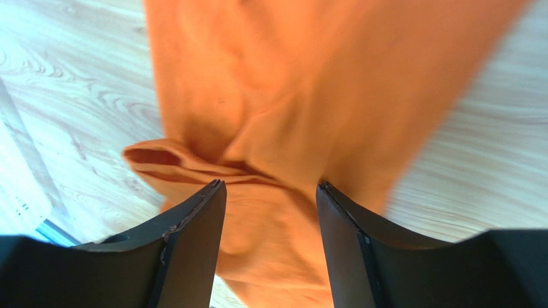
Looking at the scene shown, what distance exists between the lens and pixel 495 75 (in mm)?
105

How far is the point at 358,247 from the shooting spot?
0.076 m

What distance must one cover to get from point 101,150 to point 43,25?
12.4 centimetres

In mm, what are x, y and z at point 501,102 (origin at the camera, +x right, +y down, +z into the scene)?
(92, -20, 109)

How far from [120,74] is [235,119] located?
0.111 metres

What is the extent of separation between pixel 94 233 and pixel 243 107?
1.443ft

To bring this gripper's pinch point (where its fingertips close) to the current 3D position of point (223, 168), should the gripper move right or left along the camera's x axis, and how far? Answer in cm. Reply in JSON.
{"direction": "left", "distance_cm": 3.1}

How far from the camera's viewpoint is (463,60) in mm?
107

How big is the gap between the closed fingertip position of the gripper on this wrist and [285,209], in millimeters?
41

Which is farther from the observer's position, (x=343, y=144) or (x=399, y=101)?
(x=343, y=144)

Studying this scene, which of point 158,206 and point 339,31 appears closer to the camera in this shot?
point 339,31

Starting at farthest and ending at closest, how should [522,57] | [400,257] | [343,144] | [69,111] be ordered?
1. [69,111]
2. [343,144]
3. [522,57]
4. [400,257]

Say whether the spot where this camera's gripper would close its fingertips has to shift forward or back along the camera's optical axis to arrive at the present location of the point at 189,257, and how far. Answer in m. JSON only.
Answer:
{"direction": "back", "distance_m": 0.060}

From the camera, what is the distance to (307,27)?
5.10 inches

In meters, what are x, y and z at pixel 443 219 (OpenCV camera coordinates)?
(0.092, 0.035, 0.145)

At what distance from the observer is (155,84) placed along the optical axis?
0.643 ft

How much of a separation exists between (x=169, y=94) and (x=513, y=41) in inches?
7.26

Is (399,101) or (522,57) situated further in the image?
(399,101)

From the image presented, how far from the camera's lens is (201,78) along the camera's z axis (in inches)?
6.89

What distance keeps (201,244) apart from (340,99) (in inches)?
3.63

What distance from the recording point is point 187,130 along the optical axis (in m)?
0.197

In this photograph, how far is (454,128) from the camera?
0.121 metres

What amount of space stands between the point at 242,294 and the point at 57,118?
28.1 centimetres

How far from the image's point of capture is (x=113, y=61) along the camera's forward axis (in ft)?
0.697

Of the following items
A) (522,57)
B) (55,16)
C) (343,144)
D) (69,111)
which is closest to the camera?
(522,57)

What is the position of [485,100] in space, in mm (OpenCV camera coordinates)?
(87, -21, 111)

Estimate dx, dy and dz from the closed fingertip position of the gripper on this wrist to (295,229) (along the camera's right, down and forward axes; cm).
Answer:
(1.7, 3.5, 3.8)
